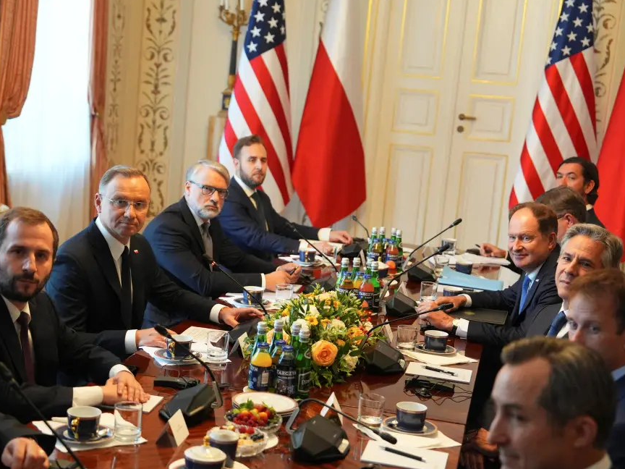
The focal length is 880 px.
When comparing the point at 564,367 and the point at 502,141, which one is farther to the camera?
the point at 502,141

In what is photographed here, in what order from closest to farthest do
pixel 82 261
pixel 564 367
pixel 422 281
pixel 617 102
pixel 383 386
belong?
pixel 564 367, pixel 383 386, pixel 82 261, pixel 422 281, pixel 617 102

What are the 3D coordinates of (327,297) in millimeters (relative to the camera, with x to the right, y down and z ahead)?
(50, 213, 3014)

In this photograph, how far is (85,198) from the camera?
7.32 meters

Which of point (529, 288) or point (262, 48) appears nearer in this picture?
point (529, 288)

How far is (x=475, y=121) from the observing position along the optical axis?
25.5 ft

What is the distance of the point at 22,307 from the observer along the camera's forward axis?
267cm

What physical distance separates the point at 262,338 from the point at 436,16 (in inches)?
222

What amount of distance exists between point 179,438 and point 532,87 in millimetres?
6149

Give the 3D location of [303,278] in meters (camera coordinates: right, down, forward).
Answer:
(-0.05, 0.23, 4.58)

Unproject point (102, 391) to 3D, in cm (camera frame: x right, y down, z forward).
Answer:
(-59, 44, 244)

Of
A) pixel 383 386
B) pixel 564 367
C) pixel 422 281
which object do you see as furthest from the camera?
pixel 422 281

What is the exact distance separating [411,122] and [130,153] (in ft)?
8.57

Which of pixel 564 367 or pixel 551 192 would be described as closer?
pixel 564 367

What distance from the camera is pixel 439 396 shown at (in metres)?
2.80

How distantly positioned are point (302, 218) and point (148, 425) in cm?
569

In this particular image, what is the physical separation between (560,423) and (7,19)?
5.20m

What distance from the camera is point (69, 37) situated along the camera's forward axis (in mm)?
6833

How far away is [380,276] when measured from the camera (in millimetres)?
4440

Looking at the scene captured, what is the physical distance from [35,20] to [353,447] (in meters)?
4.79

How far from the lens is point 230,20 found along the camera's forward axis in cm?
781

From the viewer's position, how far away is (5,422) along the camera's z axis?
2122 millimetres

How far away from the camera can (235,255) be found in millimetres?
5057
